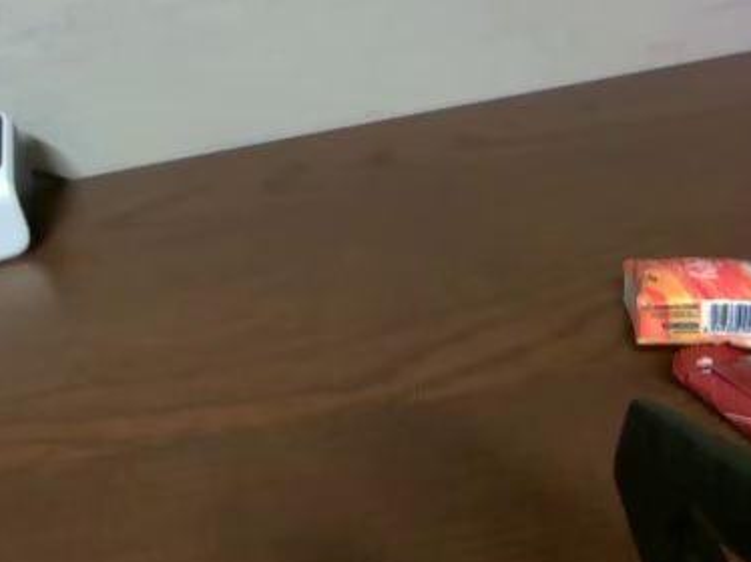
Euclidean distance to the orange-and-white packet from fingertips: 11 in
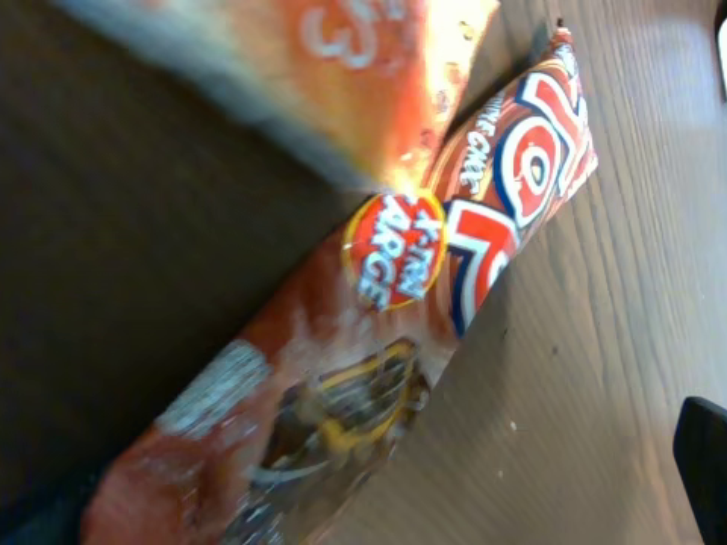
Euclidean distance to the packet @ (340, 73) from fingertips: 3 in
